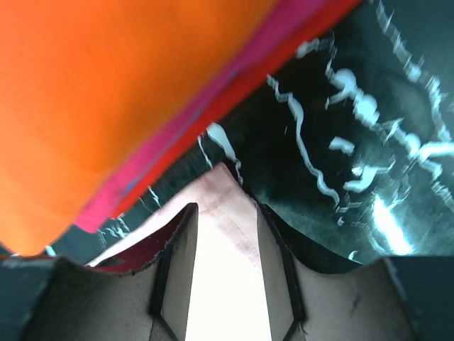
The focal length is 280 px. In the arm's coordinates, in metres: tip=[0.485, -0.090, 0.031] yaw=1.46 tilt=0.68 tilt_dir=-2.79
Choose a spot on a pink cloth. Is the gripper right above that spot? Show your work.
Pink cloth: at (291, 13)
Where the gripper would land: (236, 199)
Gap right in the image: about 0.035 m
Gap up in the image: about 0.083 m
Image right, in the arm's axes = (cos(yaw), sin(yaw)) = (cos(1.46), sin(1.46)) = (0.111, 0.994)
Image up, in the arm's axes = (-sin(yaw), cos(yaw)) = (-0.994, 0.111)
Move = gap right * image right + gap up * image up = 0.035 * (0.111, 0.994) + 0.083 * (-0.994, 0.111) = (-0.079, 0.044) m
New position = tip + move = (0.485, -0.090) + (-0.079, 0.044) = (0.406, -0.046) m
Length of the move = sqrt((-0.079)^2 + 0.044^2) = 0.090 m
Lined up (within 0.02 m)? 0.090 >= 0.02, so no
